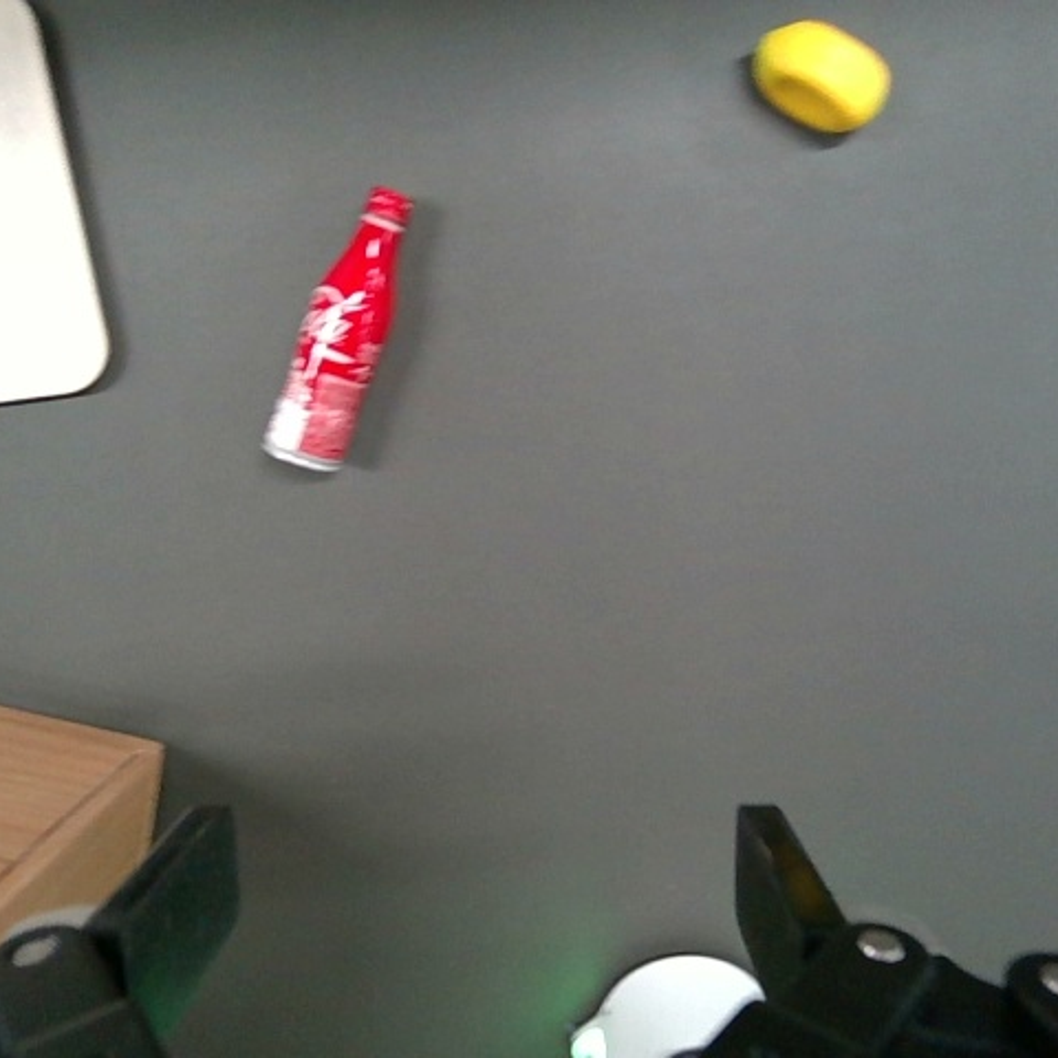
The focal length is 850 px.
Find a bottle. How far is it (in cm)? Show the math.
Pixel: (351, 303)
Edge pixels: (299, 463), (390, 191)
Size in pixels = sqrt((390 - 299)**2 + (463 - 191)**2) = 287 px
Actual size ~ 18.6 cm
Distance from the camera = focal length * actual size / size in pixels = 850 * 18.6 / 287 = 55.1 cm
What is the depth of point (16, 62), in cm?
55.9
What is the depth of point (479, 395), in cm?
60.7
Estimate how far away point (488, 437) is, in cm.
61.3
